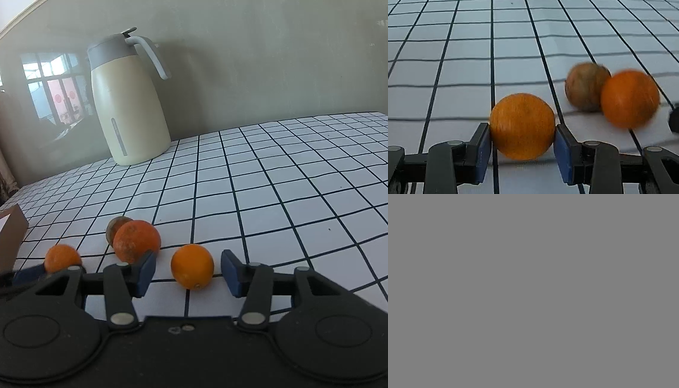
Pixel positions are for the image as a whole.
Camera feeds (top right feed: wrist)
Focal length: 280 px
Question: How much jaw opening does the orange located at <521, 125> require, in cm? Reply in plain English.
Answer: I'd say 3.2 cm.

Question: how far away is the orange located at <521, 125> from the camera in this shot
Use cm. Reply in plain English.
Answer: I'd say 13.1 cm.

